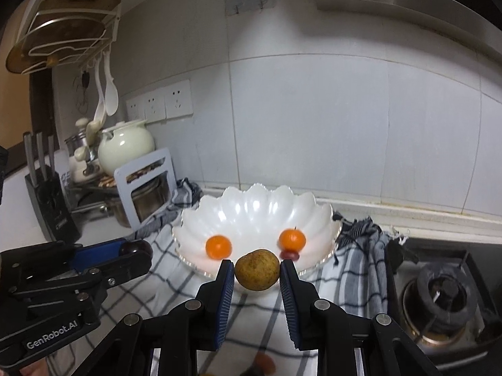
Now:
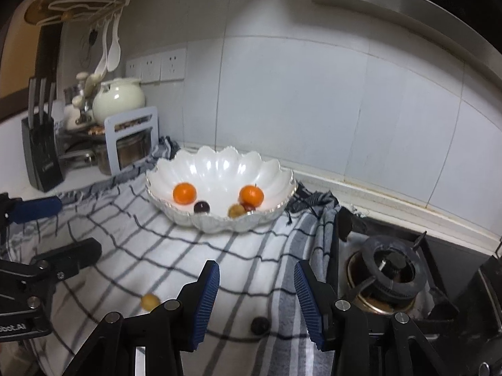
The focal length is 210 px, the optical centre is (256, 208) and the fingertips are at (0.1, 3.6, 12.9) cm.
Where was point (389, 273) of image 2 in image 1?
[443, 303]
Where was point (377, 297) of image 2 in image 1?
[435, 331]
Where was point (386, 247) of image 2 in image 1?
[437, 274]
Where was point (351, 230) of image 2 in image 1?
[402, 262]
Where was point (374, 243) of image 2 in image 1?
[427, 274]
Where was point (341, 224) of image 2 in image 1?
[392, 259]
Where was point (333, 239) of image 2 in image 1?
[388, 280]
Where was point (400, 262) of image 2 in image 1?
[452, 289]
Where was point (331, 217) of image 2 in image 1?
[381, 253]
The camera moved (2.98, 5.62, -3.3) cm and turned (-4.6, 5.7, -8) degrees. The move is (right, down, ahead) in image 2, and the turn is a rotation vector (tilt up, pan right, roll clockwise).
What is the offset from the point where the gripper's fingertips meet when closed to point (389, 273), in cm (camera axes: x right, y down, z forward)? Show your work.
Same point in image 1: (443, 303)
Lens distortion: too large to triangulate
Depth: about 24.6 cm
Right of the camera: about 19.0 cm
Down from the camera: about 9.3 cm
Offset = (right, down, depth) - fingertips = (19.0, 9.3, 24.6) - (0.1, 3.6, 12.9) = (18.9, 5.7, 11.7) cm
Would the fingertips close on that exact spot? no
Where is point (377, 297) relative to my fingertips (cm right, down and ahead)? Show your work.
Same point in image 1: (435, 331)
Lens distortion: too large to triangulate
Depth: about 22.9 cm
Right of the camera: about 16.3 cm
Down from the camera: about 12.0 cm
Offset = (right, down, depth) - fingertips = (16.3, 12.0, 22.9) - (0.1, 3.6, 12.9) = (16.2, 8.4, 10.0) cm
Would the fingertips close on that exact spot? no
